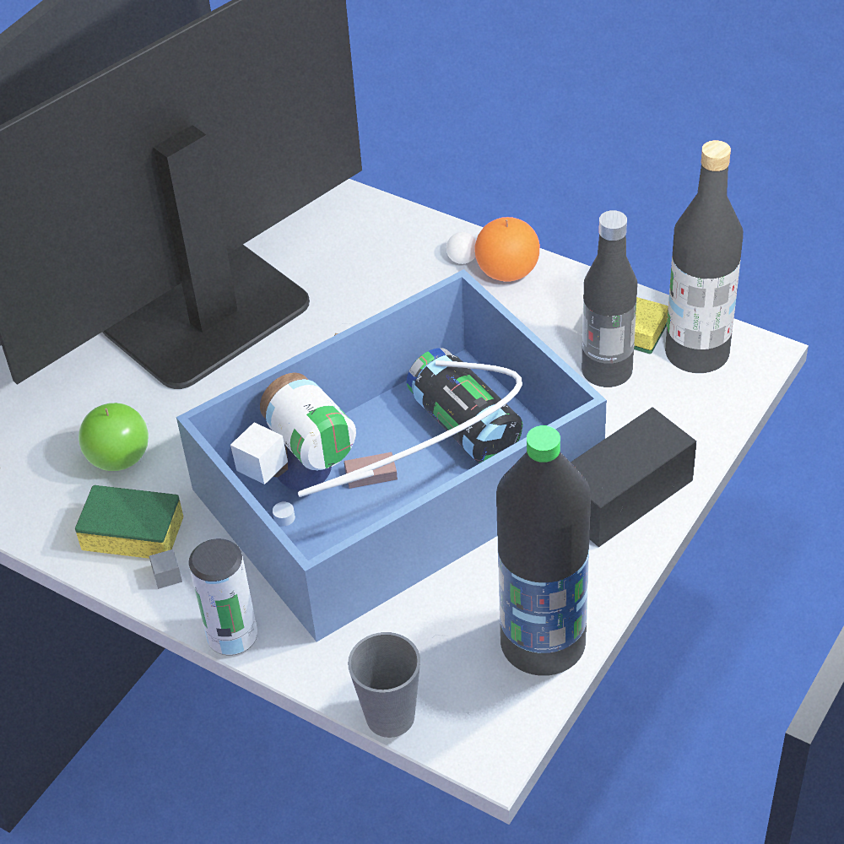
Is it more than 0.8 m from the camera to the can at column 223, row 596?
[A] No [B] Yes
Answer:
B
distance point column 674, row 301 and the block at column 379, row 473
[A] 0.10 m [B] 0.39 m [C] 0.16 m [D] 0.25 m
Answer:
B
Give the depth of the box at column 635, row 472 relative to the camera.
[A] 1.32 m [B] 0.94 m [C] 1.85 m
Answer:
C
